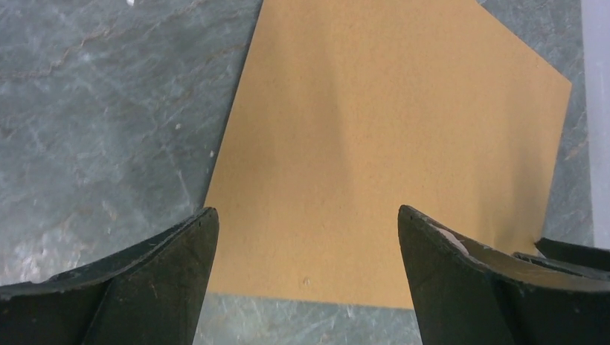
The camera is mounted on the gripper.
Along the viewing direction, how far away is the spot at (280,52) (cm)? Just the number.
22.3
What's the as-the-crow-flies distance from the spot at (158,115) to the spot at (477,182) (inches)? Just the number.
12.0
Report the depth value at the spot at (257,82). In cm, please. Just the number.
21.6
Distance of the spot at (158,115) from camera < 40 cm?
yes
